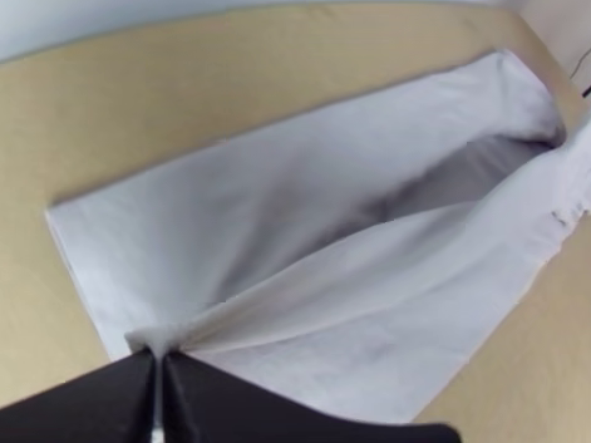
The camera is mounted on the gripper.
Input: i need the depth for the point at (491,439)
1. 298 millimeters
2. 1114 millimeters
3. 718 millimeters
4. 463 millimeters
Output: 1.
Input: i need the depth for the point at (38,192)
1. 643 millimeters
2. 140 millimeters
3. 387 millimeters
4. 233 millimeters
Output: 4.
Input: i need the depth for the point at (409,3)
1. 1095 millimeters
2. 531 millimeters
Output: 2.
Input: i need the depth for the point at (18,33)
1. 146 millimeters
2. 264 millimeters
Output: 2.
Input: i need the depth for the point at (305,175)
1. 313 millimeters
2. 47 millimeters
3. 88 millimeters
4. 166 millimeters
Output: 1.
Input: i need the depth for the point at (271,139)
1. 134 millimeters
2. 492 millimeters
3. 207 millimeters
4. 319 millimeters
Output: 4.
